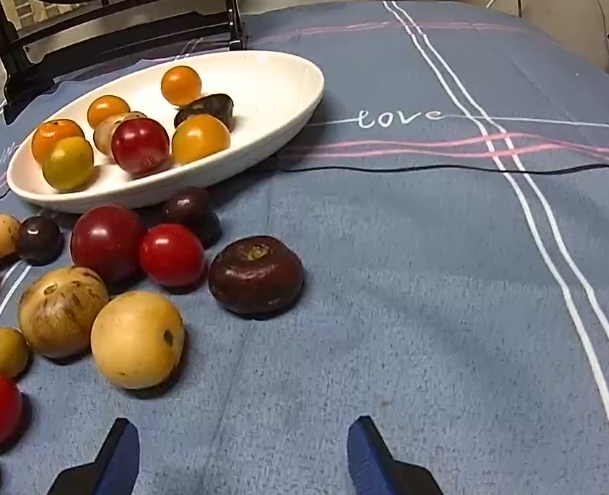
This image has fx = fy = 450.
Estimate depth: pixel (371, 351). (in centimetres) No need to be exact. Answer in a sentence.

Looking through the camera, pixel (371, 351) is about 17 cm away.

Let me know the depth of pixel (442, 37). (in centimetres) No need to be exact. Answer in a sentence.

From the lens, pixel (442, 37) is about 46 cm away.

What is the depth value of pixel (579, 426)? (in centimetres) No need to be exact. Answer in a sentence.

Pixel (579, 426) lies at roughly 13 cm from the camera.

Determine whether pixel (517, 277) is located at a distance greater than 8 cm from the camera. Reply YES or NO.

YES.

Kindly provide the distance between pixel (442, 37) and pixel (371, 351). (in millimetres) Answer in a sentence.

Taking depth into account, pixel (442, 37) and pixel (371, 351) are 439 mm apart.

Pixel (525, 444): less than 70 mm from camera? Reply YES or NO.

NO.

